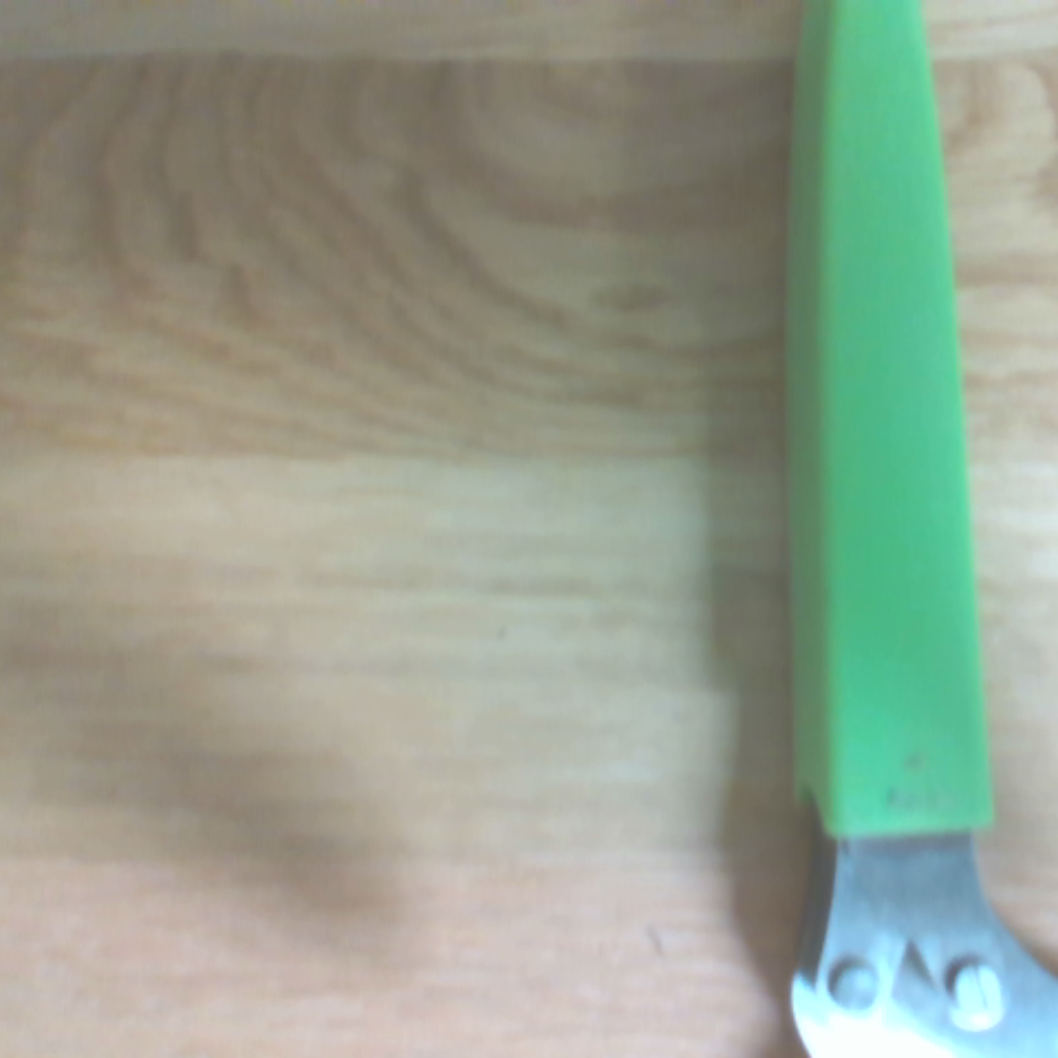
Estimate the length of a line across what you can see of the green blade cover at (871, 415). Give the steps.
Real size: about 2.0 cm
Endpoints: (790, 422), (961, 409)
Apparent size = sqrt((961 - 790)^2 + (422 - 409)^2) = 171 px
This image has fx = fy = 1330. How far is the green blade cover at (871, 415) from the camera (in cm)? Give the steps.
Distance = focal length * real size / apparent size = 1330 * 2.0 / 171 = 15.6 cm
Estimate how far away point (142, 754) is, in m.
0.17
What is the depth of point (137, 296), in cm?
16.9
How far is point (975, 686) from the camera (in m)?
0.15
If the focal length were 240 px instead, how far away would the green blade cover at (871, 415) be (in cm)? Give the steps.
Distance = focal length * real size / apparent size = 240 * 2.0 / 171 = 2.8 cm
